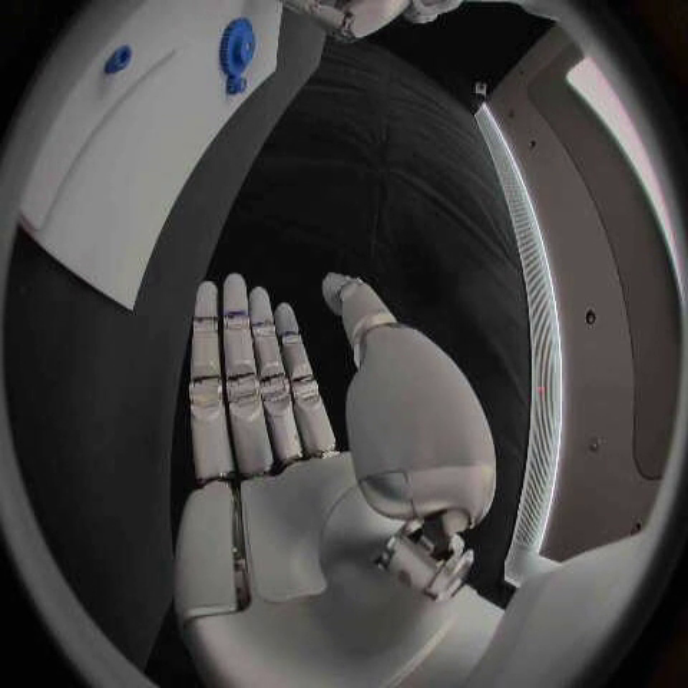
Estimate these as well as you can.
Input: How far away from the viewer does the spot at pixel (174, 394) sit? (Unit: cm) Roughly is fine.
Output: 23 cm
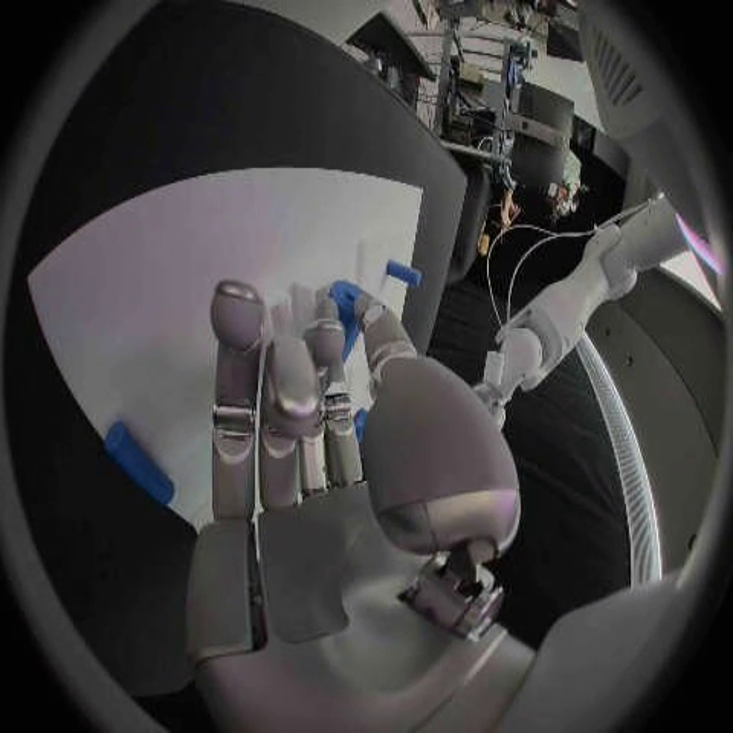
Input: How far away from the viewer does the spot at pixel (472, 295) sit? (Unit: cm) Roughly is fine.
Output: 236 cm
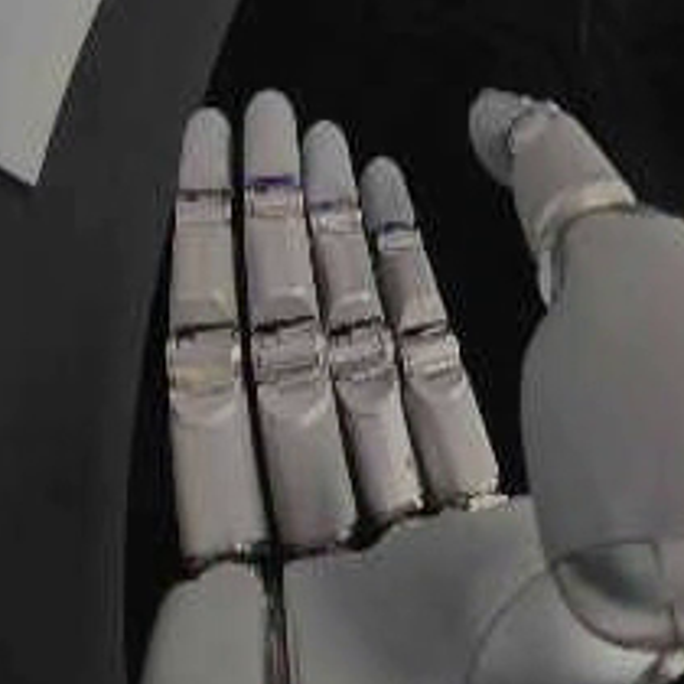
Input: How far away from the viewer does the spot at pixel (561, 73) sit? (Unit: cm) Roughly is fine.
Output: 51 cm
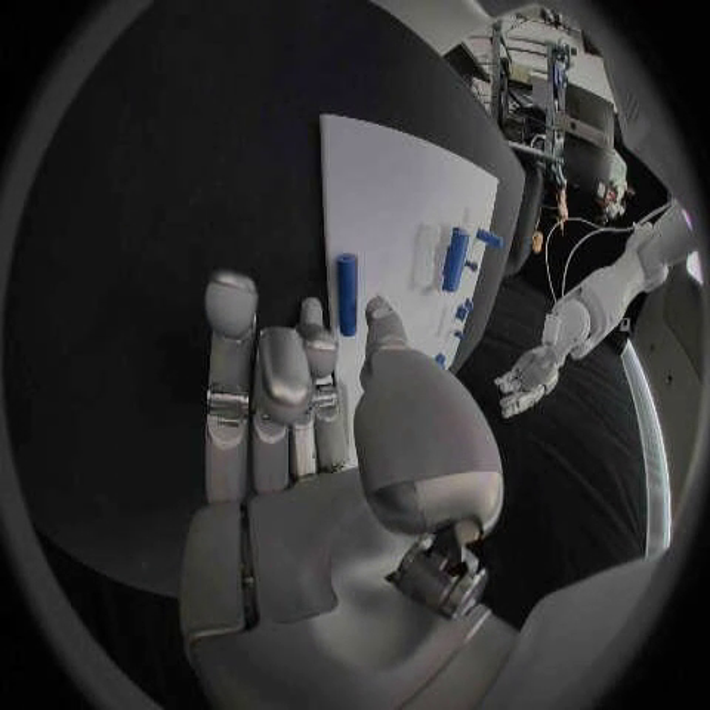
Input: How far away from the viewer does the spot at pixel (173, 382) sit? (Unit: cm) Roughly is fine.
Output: 10 cm
